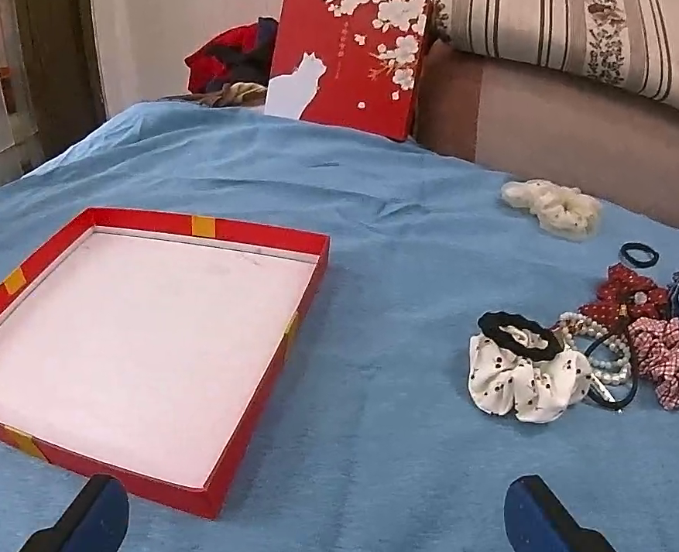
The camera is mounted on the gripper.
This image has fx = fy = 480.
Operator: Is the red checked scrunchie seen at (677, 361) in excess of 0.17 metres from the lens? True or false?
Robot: True.
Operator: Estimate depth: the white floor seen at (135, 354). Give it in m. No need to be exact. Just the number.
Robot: 0.31
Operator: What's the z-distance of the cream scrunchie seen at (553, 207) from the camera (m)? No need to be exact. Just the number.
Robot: 0.51
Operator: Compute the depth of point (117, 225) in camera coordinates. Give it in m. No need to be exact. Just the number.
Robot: 0.45
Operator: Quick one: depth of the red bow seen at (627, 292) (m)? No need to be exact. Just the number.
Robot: 0.37
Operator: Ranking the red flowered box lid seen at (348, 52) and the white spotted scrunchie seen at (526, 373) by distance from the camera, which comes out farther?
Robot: red flowered box lid
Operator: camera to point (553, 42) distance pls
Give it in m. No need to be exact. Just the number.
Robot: 0.57
